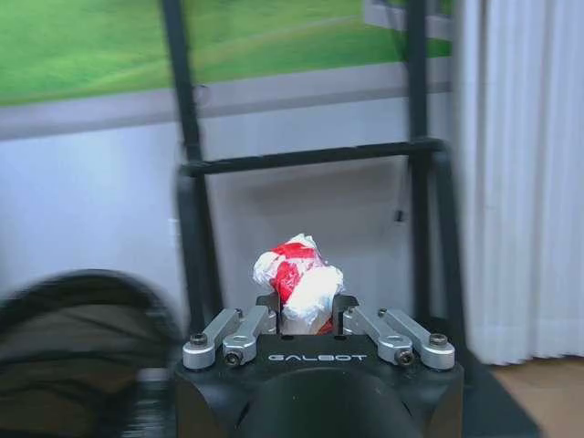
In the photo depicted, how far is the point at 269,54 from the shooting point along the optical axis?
0.849 metres

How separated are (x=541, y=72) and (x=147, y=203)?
0.964 metres

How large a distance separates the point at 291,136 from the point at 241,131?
12.5cm

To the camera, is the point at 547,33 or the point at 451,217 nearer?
the point at 451,217

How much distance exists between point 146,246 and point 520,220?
0.934 meters

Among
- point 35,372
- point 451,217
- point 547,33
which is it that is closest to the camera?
point 35,372

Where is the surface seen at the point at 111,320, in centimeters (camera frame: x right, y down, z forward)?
(-18.3, 10.3, 36.9)

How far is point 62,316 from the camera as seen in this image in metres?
0.368

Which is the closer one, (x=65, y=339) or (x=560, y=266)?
(x=65, y=339)

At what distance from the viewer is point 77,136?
34.99 inches

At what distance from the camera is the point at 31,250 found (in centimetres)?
95.3

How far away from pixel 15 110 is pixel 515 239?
49.35 inches

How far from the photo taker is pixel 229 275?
0.968 metres

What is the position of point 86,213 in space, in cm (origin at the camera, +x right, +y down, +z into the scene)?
(-52.9, -2.0, 93.1)

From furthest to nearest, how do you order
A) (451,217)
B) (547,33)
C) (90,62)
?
(90,62), (547,33), (451,217)

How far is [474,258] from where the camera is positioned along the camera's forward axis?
0.847 m

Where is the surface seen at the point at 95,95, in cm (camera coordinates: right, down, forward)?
(-47.0, -30.8, 86.5)

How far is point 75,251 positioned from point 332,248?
2.274 feet

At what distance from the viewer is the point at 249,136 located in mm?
892

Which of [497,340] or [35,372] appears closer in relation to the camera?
[35,372]

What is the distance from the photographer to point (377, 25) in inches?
33.02

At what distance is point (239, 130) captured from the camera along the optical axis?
88.9cm

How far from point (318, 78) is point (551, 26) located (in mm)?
492
